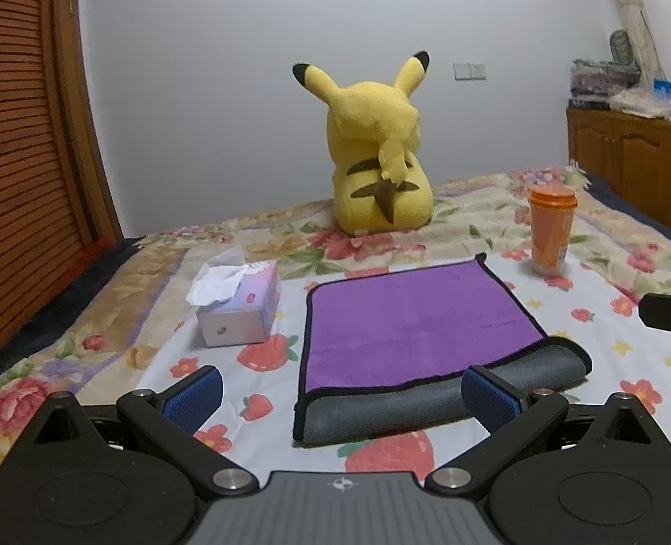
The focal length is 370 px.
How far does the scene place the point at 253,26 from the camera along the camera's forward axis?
1.501m

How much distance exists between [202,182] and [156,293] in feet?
4.194

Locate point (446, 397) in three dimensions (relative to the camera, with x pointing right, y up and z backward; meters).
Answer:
(0.105, -0.119, -0.331)

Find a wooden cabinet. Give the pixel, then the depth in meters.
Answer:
(656, 172), 1.098 meters

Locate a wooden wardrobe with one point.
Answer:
[2,137]

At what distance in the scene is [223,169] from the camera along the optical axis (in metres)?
1.800

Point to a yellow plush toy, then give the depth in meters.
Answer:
(379, 162), 0.785 meters

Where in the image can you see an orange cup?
(551, 232)

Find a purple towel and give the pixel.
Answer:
[411,322]

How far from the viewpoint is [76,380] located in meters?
0.430

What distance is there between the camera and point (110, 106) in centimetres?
160.3

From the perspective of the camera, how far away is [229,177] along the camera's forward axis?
182.2cm

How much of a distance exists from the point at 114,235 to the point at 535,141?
7.873 ft

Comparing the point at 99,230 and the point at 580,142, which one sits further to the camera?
the point at 580,142

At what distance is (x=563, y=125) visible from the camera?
1712 millimetres

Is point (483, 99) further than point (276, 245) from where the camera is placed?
Yes

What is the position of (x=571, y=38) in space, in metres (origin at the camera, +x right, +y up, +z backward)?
(1.333, 1.357, -1.478)

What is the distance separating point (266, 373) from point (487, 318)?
290mm

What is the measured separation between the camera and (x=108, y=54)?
1.475m

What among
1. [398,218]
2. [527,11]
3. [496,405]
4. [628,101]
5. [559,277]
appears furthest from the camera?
[527,11]

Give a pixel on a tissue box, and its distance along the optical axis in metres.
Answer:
[239, 305], 0.475 metres

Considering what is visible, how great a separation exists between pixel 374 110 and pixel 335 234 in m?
0.319

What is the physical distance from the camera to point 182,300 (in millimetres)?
666
